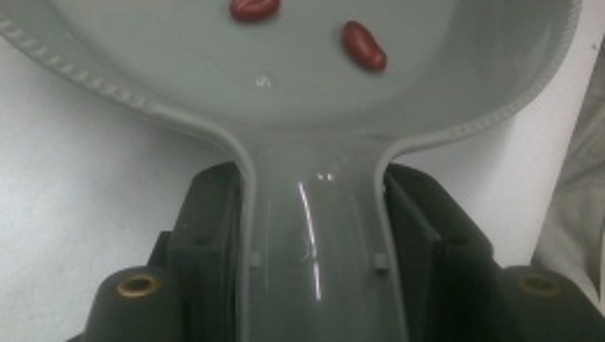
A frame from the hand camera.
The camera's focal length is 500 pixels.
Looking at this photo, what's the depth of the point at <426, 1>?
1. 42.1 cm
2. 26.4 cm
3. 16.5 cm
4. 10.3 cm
3. 16.5 cm
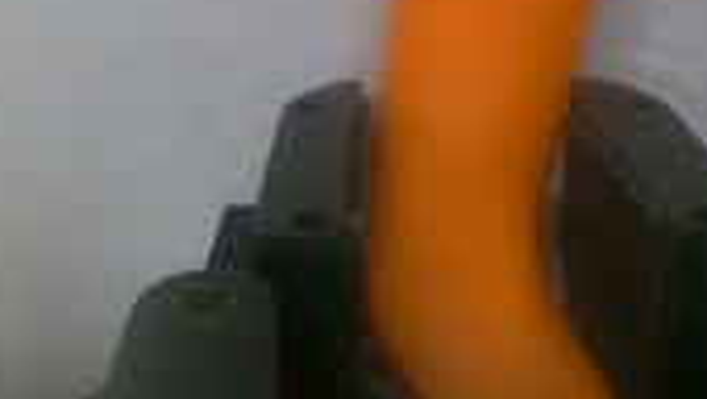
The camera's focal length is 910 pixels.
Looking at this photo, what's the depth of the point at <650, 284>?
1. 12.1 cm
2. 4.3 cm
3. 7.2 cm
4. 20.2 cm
3. 7.2 cm
